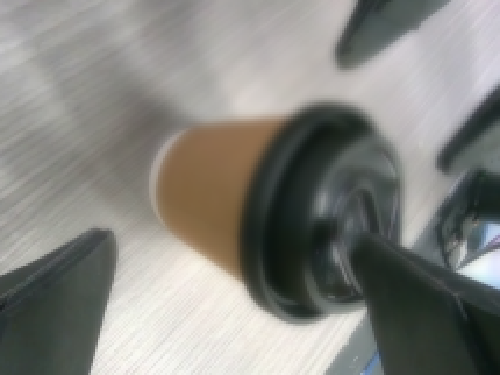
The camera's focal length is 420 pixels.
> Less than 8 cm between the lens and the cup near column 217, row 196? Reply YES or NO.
NO
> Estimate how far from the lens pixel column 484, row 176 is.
52.1 cm
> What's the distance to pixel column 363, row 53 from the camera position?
17.9 cm
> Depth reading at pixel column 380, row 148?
15.9 cm
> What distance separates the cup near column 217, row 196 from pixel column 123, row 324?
10.7 cm
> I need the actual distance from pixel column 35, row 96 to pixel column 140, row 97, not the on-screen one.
4.8 cm
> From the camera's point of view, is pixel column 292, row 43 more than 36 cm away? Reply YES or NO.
NO
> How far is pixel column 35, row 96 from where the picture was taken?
17.1 cm
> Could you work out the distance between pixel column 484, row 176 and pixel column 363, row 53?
42.1 cm
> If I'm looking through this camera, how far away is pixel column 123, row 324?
21.9 cm
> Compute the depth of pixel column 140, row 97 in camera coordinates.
20.4 cm
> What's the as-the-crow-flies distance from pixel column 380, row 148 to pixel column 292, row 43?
13.7 cm
